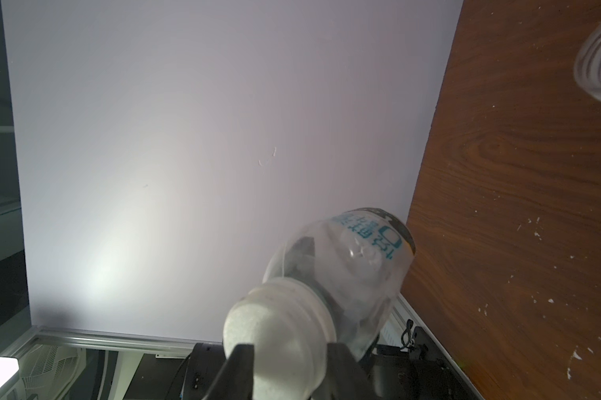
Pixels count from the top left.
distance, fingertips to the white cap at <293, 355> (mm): 9
